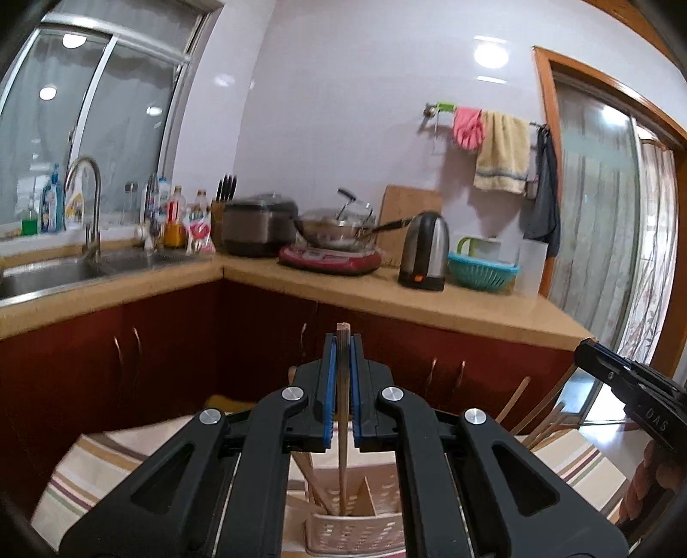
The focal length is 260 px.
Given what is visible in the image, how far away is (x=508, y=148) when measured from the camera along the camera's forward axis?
81.8cm

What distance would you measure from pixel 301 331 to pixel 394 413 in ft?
2.235

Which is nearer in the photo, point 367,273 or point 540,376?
point 540,376

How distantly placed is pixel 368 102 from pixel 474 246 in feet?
2.801

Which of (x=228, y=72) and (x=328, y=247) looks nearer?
(x=328, y=247)

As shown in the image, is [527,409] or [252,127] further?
[252,127]

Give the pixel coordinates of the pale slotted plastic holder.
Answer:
[344,530]

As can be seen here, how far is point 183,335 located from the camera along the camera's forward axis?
0.669 meters

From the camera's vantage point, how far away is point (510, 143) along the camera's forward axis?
2.666 ft

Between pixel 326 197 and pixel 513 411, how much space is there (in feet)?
3.812

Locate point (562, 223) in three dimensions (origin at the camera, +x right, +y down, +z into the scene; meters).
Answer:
(1.176, -0.291, 1.047)

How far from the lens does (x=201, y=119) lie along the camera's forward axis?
1.088 metres

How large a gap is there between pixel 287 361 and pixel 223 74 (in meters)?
1.578

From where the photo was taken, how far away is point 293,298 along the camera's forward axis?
2.365 ft

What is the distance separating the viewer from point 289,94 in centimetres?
122.9

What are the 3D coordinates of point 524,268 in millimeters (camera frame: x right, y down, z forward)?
(659, -31, 807)

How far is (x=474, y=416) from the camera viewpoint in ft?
0.204

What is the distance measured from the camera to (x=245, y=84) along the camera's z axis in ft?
4.210
